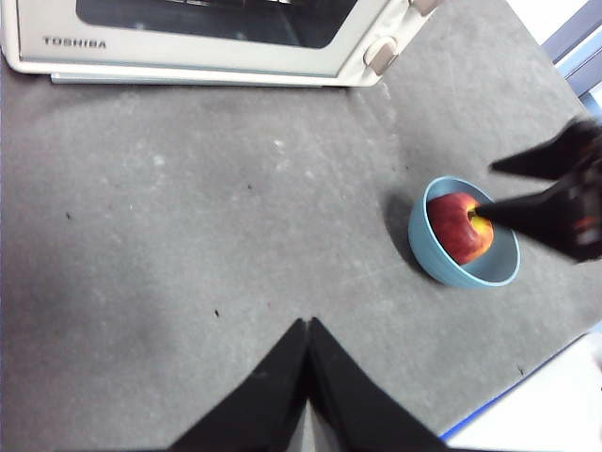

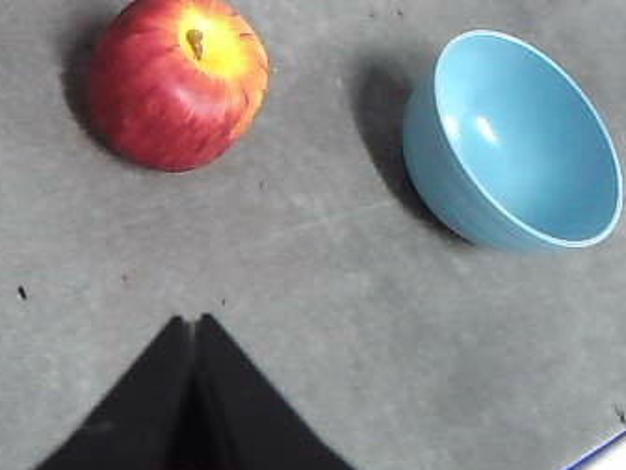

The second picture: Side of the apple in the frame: left.
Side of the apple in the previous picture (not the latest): right.
